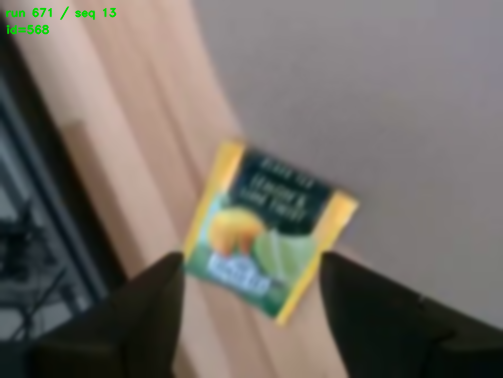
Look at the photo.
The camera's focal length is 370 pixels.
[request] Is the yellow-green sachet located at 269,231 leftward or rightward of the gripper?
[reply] It's right for the yellow-green sachet located at 269,231.
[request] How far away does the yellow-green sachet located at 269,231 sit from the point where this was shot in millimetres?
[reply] Its depth is about 176 millimetres.
